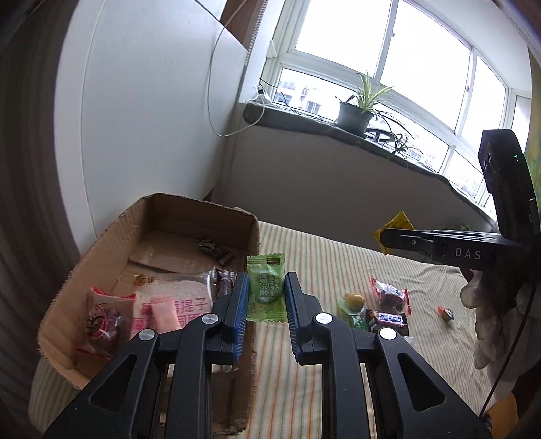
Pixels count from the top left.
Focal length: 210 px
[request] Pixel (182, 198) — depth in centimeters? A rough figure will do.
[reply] roughly 28 cm
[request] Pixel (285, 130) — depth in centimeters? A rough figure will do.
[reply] roughly 69 cm
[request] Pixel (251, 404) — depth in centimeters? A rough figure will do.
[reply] roughly 9 cm
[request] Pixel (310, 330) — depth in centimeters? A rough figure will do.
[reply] roughly 7 cm
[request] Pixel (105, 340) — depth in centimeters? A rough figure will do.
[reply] roughly 11 cm
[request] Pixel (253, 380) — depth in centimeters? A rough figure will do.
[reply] roughly 11 cm
